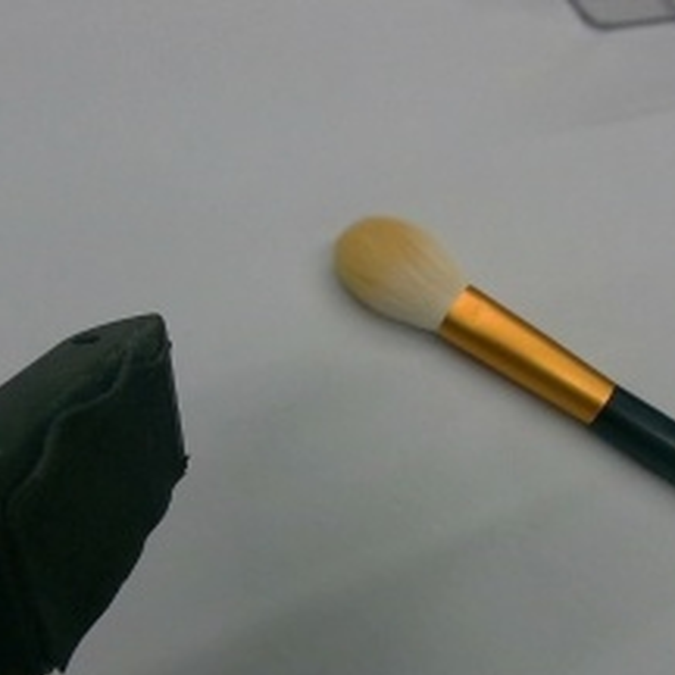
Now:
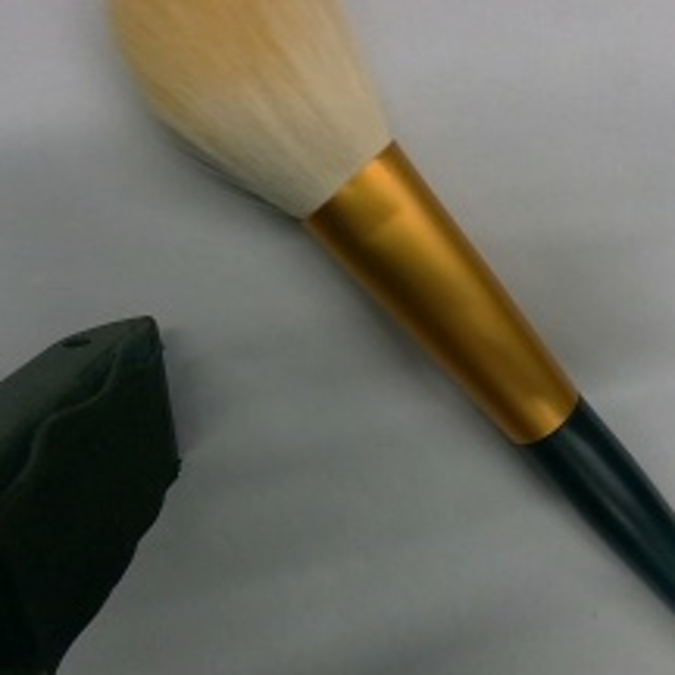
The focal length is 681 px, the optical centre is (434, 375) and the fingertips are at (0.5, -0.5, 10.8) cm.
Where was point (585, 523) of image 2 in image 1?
[646, 471]
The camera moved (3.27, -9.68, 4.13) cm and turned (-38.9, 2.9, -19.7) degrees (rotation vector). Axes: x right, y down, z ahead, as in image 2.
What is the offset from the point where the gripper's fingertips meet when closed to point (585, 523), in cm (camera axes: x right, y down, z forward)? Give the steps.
In image 1: (646, 471)
Lens distortion: small
Without the rotation = (646, 471) rotated by (38.9, -2.9, 19.7) degrees = (667, 55)
Disparity in y = 55 − 523 = -468 px
Pixels from centre = 55 − 375 = -320 px
Depth = (focal length × move down − pixels from centre × move ahead) / disparity = (681 × (-9.68) − (-320) × 4.13) / (-468) = (-6592.08 − (-1321.6)) / (-468) = -5270.48 / (-468) = 11.3 cm
Right of the camera = (x − centre x) × depth / focal length = (585 − 434) × 11.3 / 681 = 2.5 cm
Down from the camera = (y − centre y) × depth / focal length = (523 − 375) × 11.3 / 681 = 2.5 cm
Offset = (right, down, depth) − fingertips = (2.5, 2.5, 11.3) − (0.5, -0.5, 10.8) = (2.0, 3.0, 0.5) cm
Between the fingers? no
